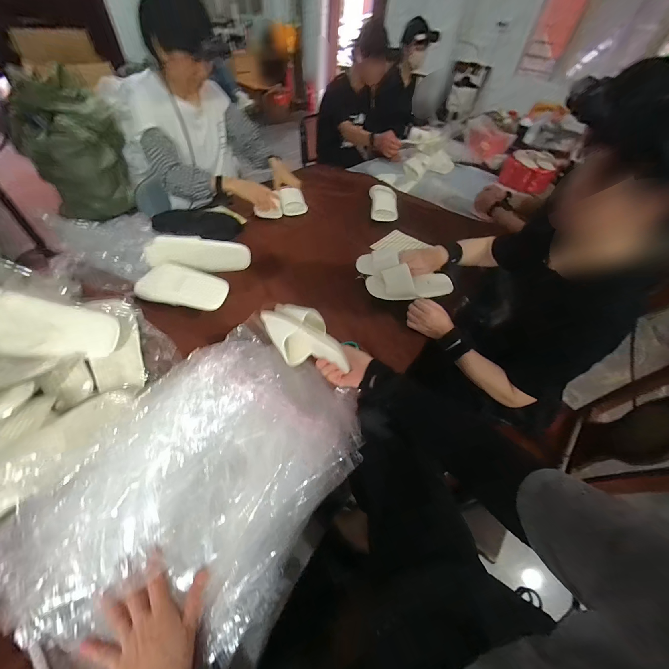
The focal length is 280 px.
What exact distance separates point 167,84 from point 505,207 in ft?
4.861

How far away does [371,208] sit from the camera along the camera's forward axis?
1098 mm

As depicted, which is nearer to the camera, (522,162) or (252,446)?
(252,446)

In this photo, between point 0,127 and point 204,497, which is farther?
point 0,127

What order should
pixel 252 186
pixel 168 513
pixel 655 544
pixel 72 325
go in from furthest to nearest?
pixel 252 186
pixel 72 325
pixel 168 513
pixel 655 544

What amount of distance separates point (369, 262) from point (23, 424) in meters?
0.812

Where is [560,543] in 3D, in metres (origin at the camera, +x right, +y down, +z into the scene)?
(0.190, 0.176, 0.238)

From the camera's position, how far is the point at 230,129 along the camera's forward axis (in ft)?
3.868

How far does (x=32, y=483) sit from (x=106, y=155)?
8.297 feet

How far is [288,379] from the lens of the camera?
558mm

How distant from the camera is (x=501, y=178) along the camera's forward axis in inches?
69.51

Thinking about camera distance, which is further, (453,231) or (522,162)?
(522,162)

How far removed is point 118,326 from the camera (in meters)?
0.580

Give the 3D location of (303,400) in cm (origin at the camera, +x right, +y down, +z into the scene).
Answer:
(-5.8, 12.3, 52.7)

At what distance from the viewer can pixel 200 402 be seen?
1.597 ft

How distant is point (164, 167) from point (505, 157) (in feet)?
5.914

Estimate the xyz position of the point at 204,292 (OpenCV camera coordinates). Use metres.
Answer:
(-0.310, -0.099, 0.677)

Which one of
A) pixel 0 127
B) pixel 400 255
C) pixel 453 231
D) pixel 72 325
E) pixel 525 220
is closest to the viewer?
pixel 72 325

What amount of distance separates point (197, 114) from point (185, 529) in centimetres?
131.4

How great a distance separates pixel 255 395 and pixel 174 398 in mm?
133

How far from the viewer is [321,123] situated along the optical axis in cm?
180.8

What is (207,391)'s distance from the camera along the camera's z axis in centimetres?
49.6

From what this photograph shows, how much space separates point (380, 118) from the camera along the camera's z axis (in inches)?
78.95
